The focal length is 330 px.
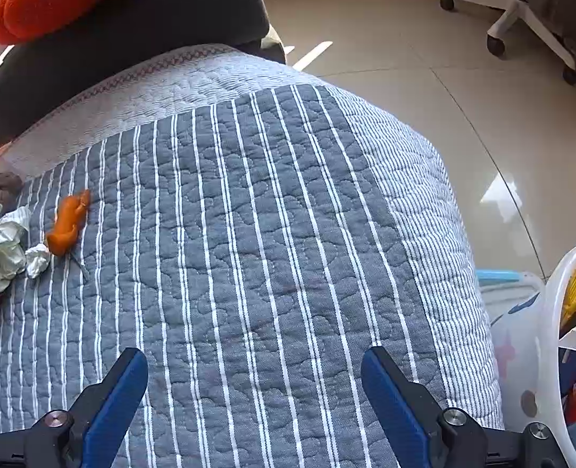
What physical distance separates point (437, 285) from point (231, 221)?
0.548ft

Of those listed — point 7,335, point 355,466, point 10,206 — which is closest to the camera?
point 355,466

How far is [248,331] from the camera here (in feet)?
0.72

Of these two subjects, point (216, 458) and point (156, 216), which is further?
point (156, 216)

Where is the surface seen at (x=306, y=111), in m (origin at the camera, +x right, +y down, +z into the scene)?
(0.020, -0.119, 0.302)

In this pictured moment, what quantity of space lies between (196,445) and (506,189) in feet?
2.24

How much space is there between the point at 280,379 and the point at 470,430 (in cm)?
15.6

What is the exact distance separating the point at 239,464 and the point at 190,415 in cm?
4.9

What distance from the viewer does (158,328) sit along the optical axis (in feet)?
0.75

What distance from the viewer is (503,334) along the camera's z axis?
23.2 centimetres

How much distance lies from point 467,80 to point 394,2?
1.686 ft

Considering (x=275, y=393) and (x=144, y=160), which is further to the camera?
(x=144, y=160)

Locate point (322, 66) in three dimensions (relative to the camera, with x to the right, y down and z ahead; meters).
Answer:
(0.099, -0.444, 0.787)

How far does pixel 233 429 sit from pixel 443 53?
1.03m

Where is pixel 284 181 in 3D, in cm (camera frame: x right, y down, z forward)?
(-0.2, -4.4, 27.2)

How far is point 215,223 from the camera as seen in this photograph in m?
0.26

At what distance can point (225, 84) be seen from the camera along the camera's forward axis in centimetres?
33.6

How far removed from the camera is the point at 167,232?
0.876 ft

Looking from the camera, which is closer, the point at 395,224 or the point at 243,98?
the point at 395,224

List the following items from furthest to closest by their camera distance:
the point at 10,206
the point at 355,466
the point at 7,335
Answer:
the point at 10,206
the point at 7,335
the point at 355,466

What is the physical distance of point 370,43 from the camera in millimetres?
828

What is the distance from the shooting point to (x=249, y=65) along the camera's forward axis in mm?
358

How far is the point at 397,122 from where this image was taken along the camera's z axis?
303 mm
